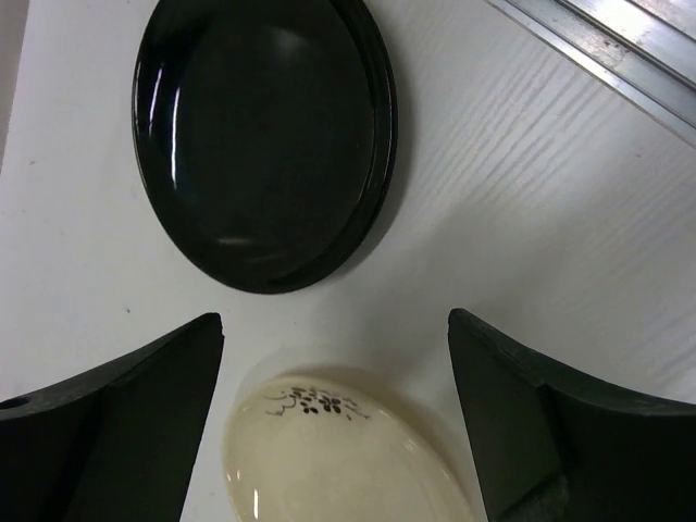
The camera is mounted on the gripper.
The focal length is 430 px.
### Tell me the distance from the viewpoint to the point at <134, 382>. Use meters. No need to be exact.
The depth is 0.09 m.

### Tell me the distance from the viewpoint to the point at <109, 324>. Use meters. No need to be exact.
The depth is 0.31 m.

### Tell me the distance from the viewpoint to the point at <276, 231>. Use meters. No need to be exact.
The depth is 0.21 m.

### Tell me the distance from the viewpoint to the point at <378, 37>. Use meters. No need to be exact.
The depth is 0.16 m.

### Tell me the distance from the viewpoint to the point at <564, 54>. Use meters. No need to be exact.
The depth is 0.15 m.

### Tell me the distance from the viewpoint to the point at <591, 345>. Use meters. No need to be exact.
The depth is 0.16 m.

